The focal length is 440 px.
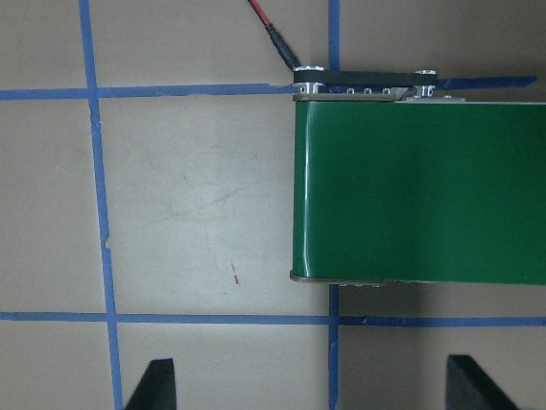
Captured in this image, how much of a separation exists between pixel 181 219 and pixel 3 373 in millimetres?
282

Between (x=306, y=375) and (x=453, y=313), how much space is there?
16.8 centimetres

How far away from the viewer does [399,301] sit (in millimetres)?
459

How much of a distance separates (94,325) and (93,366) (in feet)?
0.160

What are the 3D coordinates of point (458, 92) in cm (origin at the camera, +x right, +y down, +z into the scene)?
(17.4, -10.6, 41.9)

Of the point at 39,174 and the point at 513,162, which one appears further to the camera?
the point at 39,174

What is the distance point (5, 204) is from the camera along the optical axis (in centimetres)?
46.8

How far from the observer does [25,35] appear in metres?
0.436

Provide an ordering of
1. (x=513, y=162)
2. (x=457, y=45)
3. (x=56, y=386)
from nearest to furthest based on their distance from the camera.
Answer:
1. (x=513, y=162)
2. (x=457, y=45)
3. (x=56, y=386)

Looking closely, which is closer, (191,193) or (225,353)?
(191,193)

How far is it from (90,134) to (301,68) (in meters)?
0.230

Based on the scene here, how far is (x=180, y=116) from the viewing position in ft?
1.446

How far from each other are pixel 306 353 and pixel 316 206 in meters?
0.188

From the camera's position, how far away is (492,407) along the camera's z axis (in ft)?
0.371

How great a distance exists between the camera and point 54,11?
1.411 feet

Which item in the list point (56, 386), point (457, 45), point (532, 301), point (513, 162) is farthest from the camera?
point (56, 386)

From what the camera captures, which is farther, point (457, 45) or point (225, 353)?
point (225, 353)

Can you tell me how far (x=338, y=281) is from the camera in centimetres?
38.2

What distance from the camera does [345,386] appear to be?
48.0 cm

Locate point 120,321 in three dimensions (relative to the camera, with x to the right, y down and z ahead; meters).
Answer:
(-0.166, 0.127, 0.484)

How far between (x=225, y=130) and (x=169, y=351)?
249 millimetres

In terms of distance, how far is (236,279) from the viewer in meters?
0.468

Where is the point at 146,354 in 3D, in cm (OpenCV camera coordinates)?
(-14.0, 16.5, 49.0)
